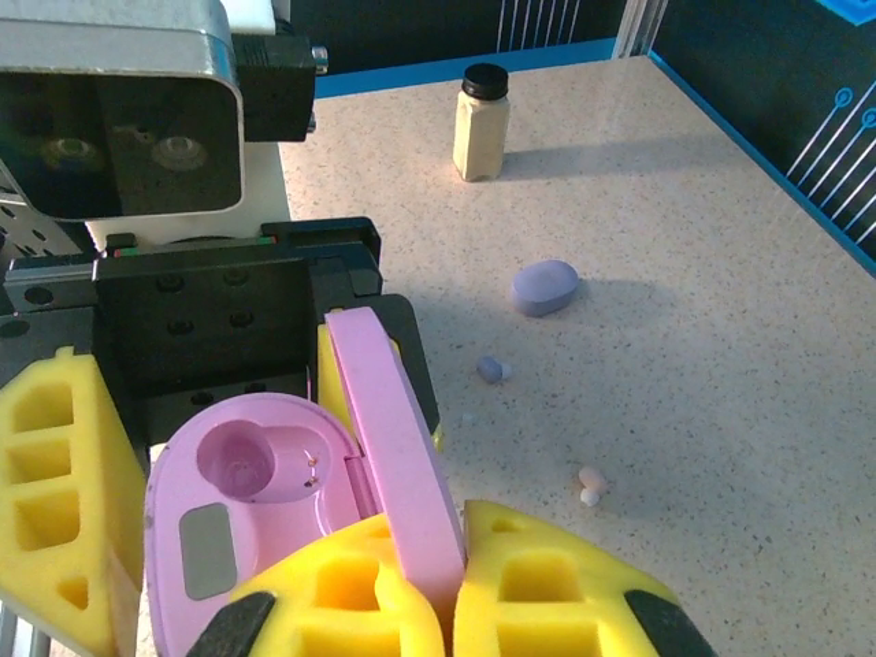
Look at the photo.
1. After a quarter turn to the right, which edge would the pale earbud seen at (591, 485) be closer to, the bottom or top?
bottom
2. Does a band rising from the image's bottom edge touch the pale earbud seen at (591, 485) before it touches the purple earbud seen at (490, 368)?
yes
